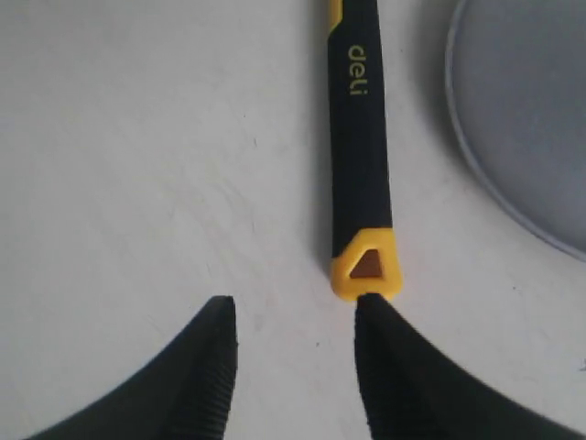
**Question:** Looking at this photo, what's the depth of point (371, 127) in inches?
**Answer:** Roughly 9.2 inches.

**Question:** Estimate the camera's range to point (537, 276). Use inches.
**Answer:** 9.2 inches, roughly.

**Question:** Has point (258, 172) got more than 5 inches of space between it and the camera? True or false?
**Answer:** true

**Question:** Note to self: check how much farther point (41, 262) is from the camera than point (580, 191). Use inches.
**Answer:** by 1.4 inches

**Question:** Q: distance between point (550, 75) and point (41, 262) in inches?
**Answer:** About 12.0 inches, straight-line.

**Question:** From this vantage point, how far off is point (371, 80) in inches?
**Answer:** Its depth is about 9.3 inches.

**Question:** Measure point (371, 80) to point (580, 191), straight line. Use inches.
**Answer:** Around 4.8 inches, point to point.

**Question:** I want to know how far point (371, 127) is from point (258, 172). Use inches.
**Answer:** Straight line: 2.7 inches.

